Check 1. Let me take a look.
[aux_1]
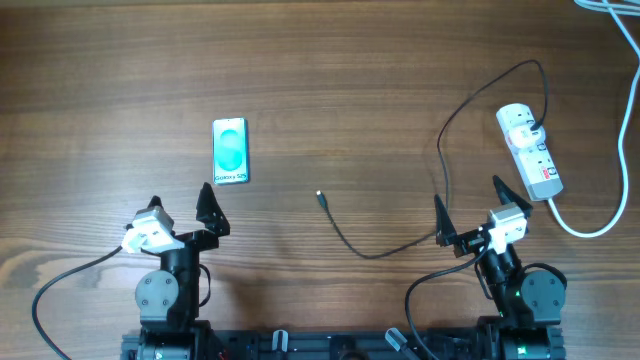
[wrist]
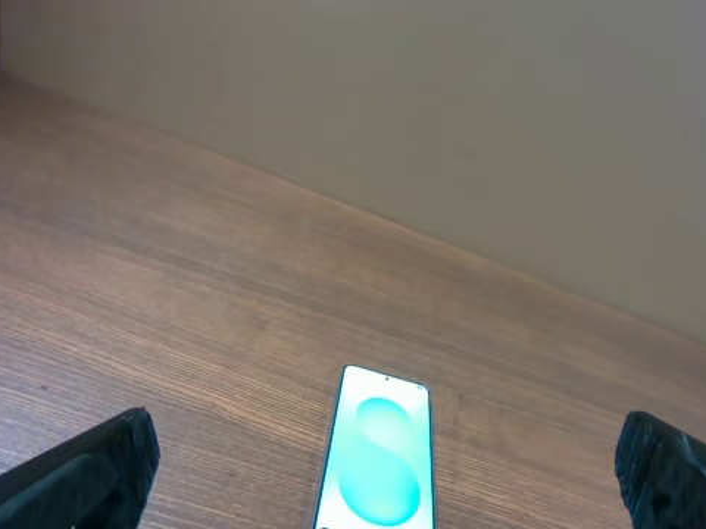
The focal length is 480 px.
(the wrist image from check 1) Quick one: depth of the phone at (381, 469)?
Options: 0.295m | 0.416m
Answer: 0.295m
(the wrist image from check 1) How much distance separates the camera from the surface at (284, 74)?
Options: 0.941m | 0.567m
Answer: 0.567m
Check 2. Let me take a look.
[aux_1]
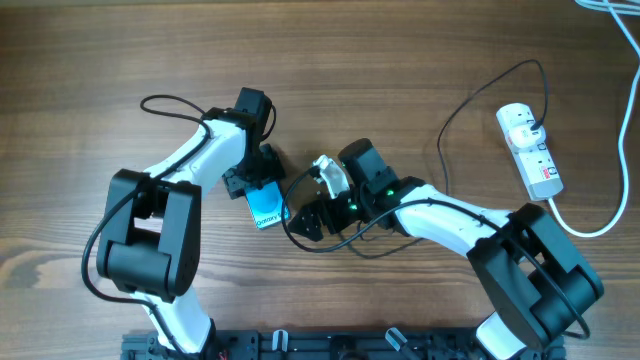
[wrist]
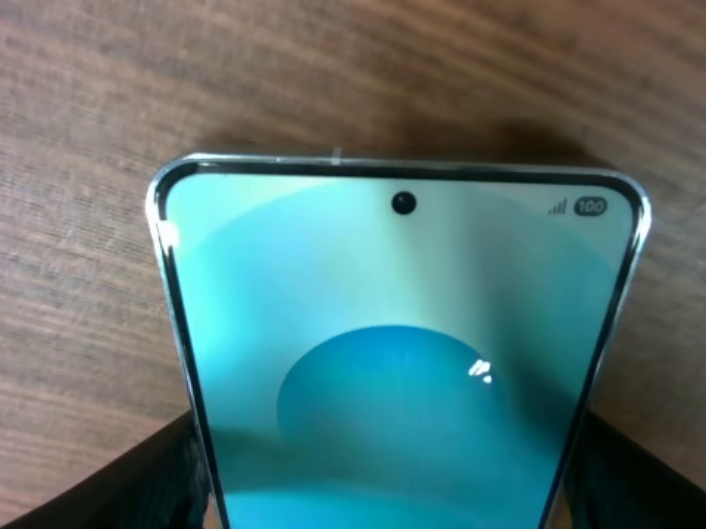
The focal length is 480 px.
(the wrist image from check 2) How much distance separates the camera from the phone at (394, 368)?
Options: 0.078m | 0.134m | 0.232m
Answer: 0.078m
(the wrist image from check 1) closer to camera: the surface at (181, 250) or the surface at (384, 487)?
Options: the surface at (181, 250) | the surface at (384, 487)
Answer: the surface at (384, 487)
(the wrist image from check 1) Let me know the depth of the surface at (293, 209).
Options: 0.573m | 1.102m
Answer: 0.573m
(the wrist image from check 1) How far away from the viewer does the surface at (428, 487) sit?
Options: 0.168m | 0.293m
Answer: 0.293m
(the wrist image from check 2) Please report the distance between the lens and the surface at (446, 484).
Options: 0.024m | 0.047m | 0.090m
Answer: 0.090m
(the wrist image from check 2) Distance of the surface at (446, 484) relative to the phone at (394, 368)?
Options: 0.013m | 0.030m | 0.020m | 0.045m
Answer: 0.030m
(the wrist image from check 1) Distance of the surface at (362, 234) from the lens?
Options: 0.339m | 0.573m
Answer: 0.573m
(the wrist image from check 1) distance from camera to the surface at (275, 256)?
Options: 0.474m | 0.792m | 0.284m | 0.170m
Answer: 0.474m
